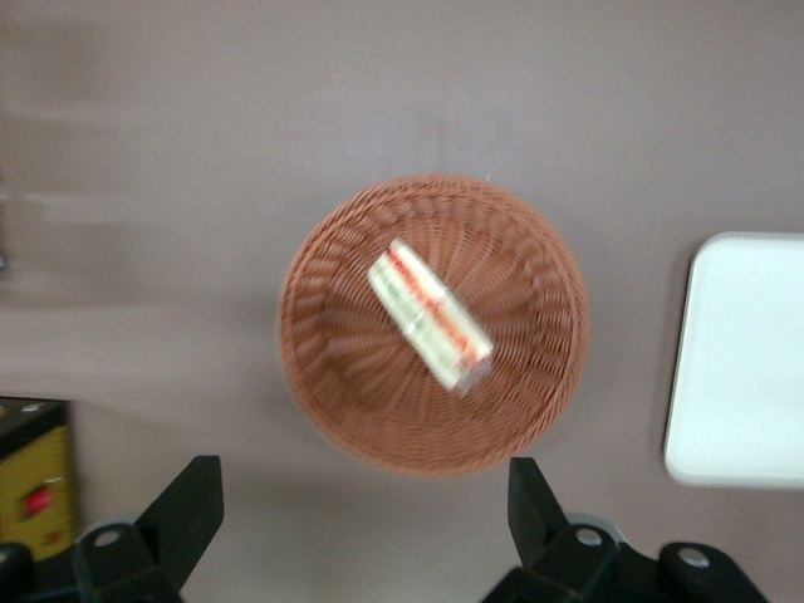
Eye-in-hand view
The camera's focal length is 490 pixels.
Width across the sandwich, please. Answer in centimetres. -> 5.4
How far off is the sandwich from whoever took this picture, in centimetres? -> 41.4
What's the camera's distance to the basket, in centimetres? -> 47.6
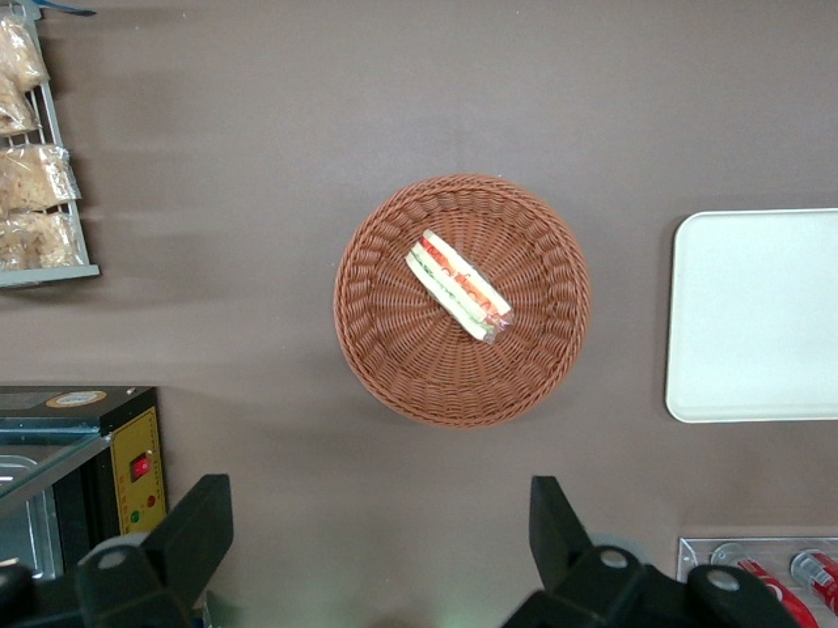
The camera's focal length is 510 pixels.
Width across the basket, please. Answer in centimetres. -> 28.9
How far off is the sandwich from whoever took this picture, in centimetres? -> 53.5
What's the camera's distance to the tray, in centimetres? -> 62.7
